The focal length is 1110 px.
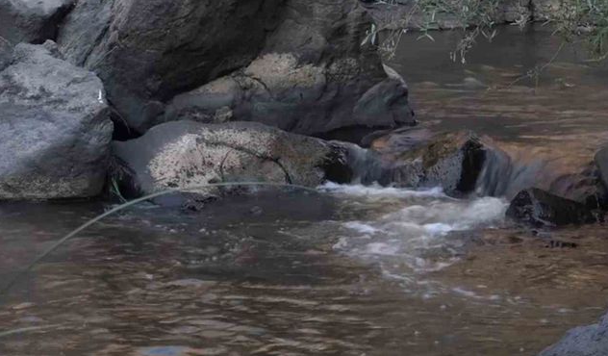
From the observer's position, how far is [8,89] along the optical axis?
871 cm

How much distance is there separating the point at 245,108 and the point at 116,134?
1155 mm

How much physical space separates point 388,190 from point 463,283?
2.57 meters

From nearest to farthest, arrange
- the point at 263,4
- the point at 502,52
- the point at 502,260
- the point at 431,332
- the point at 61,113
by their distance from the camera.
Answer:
1. the point at 431,332
2. the point at 502,260
3. the point at 61,113
4. the point at 263,4
5. the point at 502,52

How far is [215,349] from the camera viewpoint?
523cm

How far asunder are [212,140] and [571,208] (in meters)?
2.85

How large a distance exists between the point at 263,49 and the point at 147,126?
1333mm

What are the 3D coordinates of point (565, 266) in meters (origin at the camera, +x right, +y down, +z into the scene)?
(1.54, 0.52, 6.57)

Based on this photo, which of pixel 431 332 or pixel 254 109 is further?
pixel 254 109

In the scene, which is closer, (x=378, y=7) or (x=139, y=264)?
(x=139, y=264)

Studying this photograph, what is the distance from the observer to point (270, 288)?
622 centimetres

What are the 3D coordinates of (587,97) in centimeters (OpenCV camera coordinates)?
(298, -84, 1172)

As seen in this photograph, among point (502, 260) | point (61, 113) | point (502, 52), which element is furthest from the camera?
point (502, 52)

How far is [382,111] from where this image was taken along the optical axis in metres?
10.5

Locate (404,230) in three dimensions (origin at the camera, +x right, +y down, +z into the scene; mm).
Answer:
(677, 353, 7500)

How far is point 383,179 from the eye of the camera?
903 centimetres

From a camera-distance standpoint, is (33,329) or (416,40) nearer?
(33,329)

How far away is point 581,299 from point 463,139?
328 cm

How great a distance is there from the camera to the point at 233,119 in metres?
9.78

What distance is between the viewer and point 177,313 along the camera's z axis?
19.0 feet

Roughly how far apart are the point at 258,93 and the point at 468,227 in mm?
3079

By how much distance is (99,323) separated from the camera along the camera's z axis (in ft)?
18.5

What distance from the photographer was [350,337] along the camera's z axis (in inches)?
212
